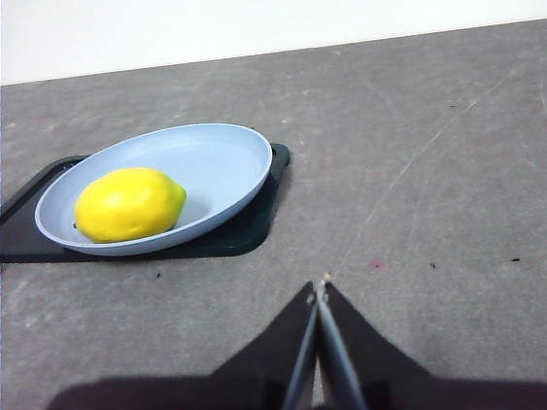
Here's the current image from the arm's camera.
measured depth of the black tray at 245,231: 34.5 centimetres
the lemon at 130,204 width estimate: 5.6 centimetres
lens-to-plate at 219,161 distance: 42.9 centimetres
